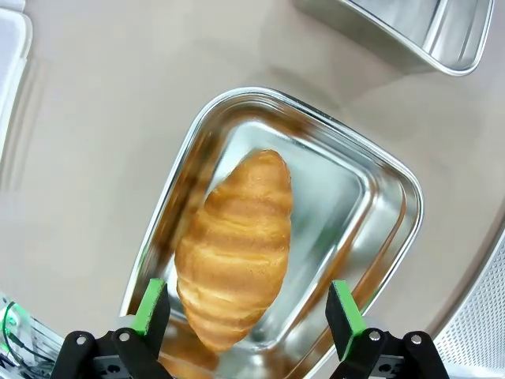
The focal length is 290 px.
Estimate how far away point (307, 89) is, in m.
0.168
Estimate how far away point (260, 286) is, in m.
0.156
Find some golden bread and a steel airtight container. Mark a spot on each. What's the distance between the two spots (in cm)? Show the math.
Golden bread: at (237, 245), depth ≈ 15.3 cm
Steel airtight container: at (379, 205), depth ≈ 16.7 cm
Gap across the image ≈ 8.9 cm
Depth gap = 16.7 - 15.3 = 1.4 cm
Distance = √(gap across the image² + depth gap²) = √(8.9² + 1.4²) = 9.0 cm
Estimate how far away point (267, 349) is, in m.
0.207
